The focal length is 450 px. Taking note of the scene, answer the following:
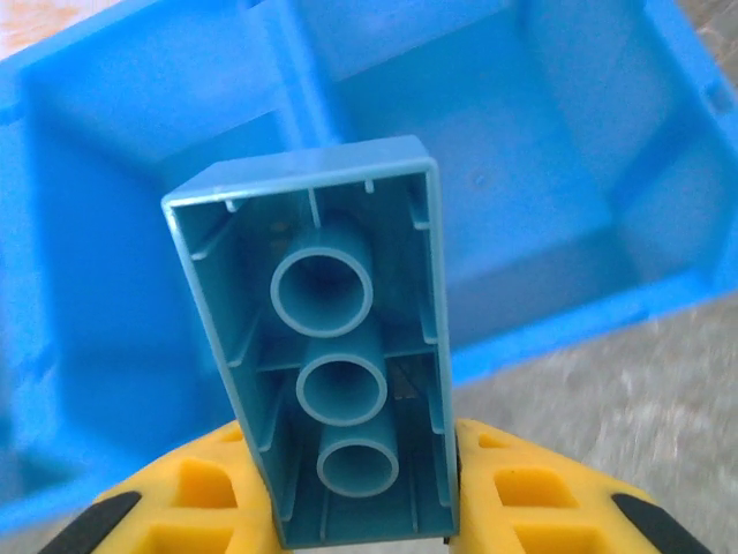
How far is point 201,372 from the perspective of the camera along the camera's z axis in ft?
0.98

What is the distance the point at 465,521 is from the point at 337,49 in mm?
296

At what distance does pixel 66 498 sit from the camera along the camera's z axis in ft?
0.81

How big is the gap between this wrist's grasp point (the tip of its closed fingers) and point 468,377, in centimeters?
13.2

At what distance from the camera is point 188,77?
279 millimetres

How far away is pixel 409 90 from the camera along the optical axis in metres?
0.31

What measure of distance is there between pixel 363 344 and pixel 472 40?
0.30 meters

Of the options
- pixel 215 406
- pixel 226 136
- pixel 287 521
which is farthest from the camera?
pixel 226 136

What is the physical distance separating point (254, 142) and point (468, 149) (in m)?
0.15

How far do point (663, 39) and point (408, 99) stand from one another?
0.16m

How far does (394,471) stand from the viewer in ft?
0.24

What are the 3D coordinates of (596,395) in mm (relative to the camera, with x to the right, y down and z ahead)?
(126, 69, 252)

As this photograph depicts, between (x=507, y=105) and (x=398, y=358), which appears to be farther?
(x=507, y=105)

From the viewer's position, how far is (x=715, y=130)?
0.16m

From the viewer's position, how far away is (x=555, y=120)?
0.28 metres

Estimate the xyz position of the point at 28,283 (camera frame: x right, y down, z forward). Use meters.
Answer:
(-0.163, 0.005, 0.210)

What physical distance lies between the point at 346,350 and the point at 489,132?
258mm

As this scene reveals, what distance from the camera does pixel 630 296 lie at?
0.21 metres

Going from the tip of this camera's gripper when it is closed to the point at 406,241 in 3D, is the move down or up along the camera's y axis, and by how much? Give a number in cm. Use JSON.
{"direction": "up", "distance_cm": 4.0}

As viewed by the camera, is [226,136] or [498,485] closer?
[498,485]

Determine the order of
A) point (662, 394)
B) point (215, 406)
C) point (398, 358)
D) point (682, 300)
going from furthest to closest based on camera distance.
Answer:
point (215, 406)
point (662, 394)
point (682, 300)
point (398, 358)

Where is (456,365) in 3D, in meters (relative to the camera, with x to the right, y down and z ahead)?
(0.040, 0.044, 0.216)

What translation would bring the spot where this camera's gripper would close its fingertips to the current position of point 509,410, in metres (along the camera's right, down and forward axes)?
(0.078, 0.044, 0.167)

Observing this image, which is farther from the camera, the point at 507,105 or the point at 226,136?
the point at 226,136

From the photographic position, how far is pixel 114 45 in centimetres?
24.5

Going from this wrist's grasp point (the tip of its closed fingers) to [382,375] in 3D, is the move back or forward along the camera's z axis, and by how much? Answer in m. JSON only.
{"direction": "back", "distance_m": 0.024}

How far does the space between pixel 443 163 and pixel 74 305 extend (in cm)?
22.5
